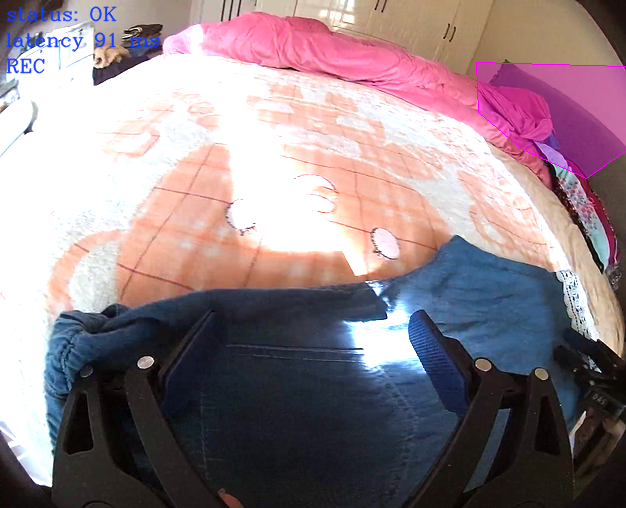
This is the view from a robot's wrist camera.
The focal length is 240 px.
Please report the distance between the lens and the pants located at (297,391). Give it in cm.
10.1 cm
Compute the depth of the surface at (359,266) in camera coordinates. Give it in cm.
17.0 cm
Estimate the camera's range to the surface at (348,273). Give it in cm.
16.4 cm
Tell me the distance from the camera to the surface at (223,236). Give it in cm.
16.0 cm
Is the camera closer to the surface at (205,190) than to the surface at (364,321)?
no
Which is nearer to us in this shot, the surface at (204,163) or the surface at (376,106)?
the surface at (204,163)
